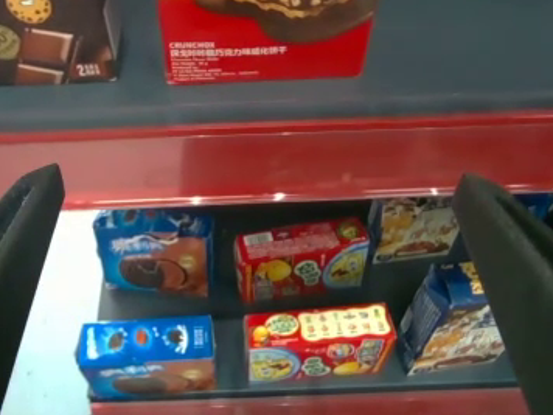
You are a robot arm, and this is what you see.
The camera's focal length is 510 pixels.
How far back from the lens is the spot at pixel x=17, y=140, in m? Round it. 0.22 m, roughly.
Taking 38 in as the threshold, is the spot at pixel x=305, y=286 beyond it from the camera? No
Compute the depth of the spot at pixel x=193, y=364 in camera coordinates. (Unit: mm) I'd estimate 494 mm.
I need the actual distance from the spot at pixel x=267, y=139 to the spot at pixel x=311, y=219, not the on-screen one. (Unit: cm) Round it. They're about 39 cm apart.
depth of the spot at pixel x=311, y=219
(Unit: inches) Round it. 24 in.
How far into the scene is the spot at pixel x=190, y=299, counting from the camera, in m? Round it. 0.62 m from the camera.
